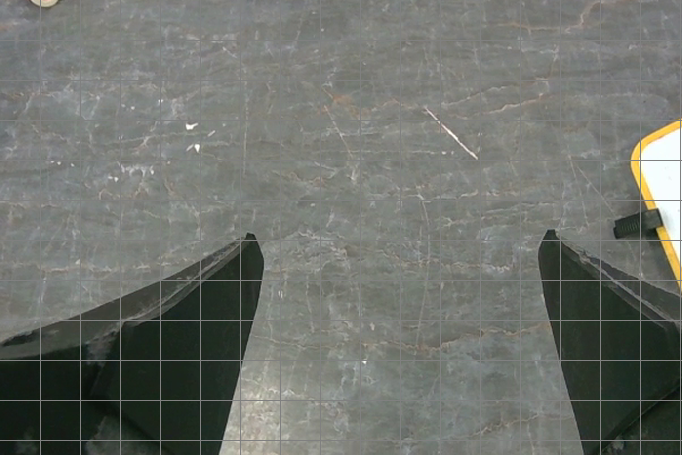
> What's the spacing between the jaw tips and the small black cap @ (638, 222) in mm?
Around 250 millimetres.
